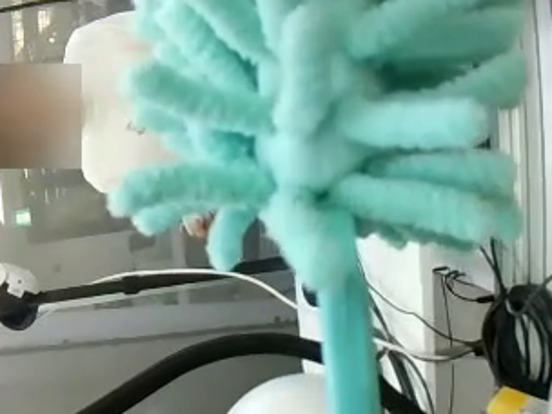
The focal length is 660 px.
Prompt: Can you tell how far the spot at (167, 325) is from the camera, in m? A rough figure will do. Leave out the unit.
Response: 2.6

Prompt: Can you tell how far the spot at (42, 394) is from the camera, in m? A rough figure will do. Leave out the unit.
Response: 2.4

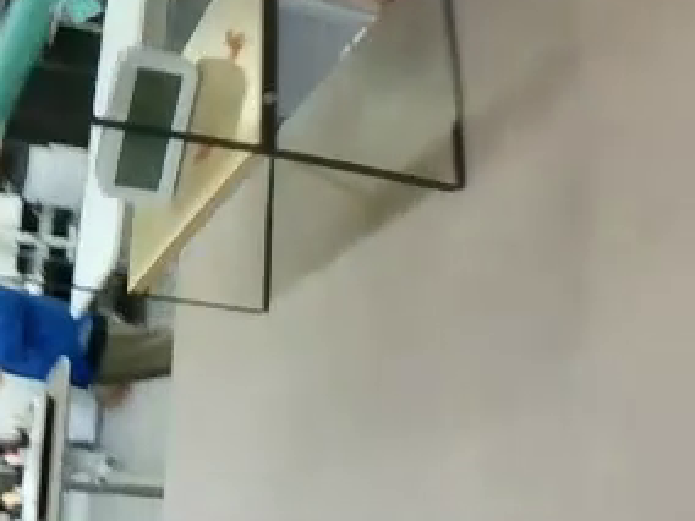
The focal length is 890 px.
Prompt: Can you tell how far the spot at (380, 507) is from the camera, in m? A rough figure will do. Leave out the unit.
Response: 0.7

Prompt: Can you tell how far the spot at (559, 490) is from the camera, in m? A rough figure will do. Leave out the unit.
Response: 0.5

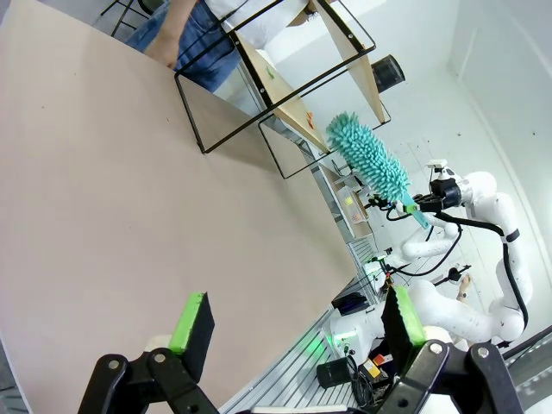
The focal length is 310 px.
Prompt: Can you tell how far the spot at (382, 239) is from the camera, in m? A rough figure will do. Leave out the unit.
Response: 3.7

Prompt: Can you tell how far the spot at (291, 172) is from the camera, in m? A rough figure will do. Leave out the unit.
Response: 1.0

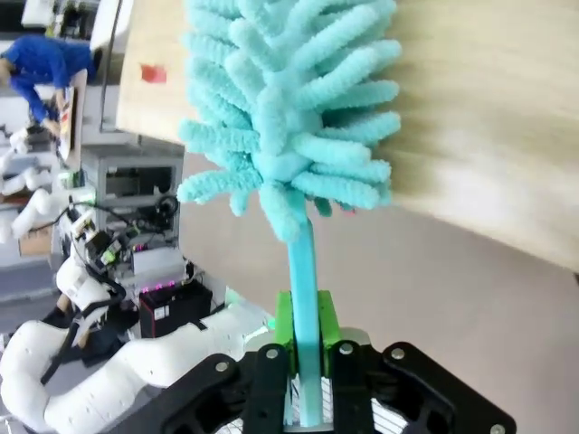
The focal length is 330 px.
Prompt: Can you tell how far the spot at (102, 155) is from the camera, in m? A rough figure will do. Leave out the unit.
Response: 1.9

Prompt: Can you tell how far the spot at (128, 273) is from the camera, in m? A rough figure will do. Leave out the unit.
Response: 2.1

